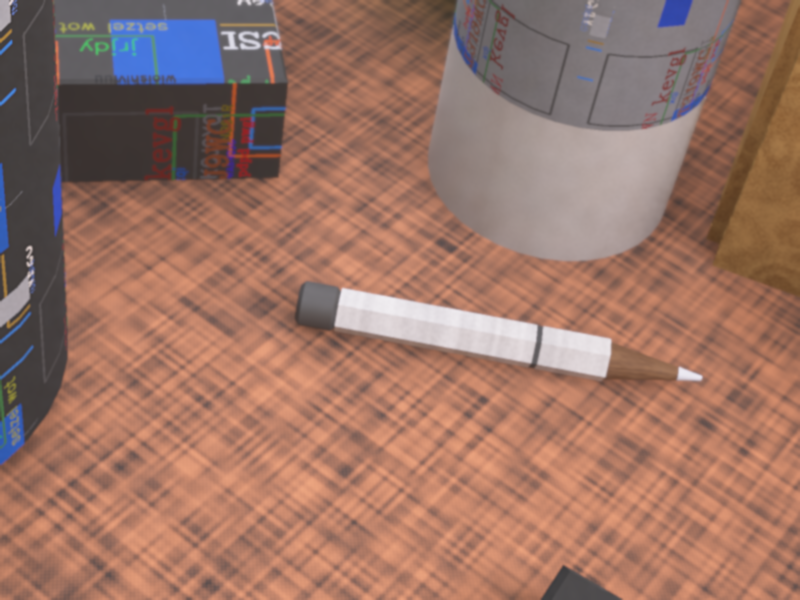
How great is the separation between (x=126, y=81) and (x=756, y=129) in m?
0.140

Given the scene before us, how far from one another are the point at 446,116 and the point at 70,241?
9.0 cm

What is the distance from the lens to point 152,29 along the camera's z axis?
1.102 feet

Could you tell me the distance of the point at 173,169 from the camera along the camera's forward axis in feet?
1.129

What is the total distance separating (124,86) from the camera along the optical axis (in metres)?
0.324

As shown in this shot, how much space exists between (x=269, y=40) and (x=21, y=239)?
108 mm

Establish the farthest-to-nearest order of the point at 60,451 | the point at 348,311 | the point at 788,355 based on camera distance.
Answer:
the point at 788,355
the point at 348,311
the point at 60,451

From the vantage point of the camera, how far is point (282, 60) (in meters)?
0.335

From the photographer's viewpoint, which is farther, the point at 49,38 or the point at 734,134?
the point at 734,134

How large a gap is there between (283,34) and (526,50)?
0.332ft

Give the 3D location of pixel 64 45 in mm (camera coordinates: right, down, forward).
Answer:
(-74, -56, 328)

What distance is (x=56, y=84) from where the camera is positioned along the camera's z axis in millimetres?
250

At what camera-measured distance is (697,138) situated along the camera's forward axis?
385mm

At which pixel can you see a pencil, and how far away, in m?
(476, 335), 0.316 m

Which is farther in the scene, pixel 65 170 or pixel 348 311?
pixel 65 170

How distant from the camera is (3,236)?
0.795 ft

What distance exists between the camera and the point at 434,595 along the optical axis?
0.919ft

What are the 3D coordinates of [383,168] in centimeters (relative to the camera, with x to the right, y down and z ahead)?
(-0.4, -3.2, 36.0)
